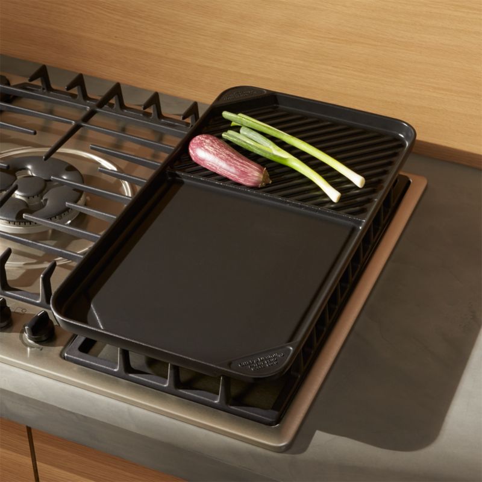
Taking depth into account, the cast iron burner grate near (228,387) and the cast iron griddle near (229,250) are 21 centimeters apart.
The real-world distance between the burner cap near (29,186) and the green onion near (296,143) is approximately 40 centimeters.
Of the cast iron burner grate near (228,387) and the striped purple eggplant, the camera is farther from the striped purple eggplant.
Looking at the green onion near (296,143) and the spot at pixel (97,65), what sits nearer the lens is the green onion near (296,143).
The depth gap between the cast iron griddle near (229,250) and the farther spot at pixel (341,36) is 24 centimeters.
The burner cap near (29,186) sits 162 centimeters from the camera.
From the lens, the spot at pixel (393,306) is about 151 centimeters away.
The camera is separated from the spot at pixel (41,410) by 143 centimeters.
